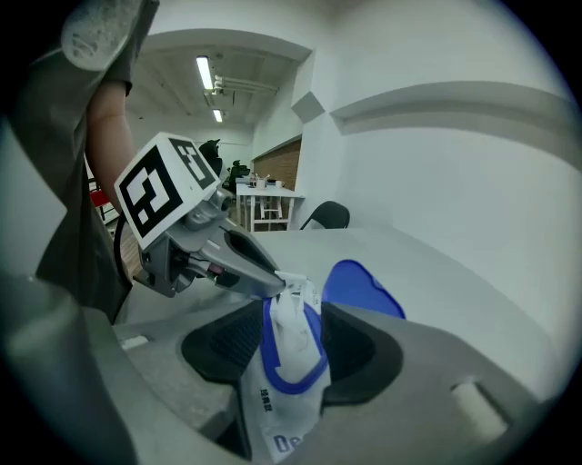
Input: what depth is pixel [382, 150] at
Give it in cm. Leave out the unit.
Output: 66.3
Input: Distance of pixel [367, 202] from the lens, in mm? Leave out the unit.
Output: 821
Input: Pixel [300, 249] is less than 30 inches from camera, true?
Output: yes
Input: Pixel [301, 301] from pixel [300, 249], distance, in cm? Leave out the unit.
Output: 18.4
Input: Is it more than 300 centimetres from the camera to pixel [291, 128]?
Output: no
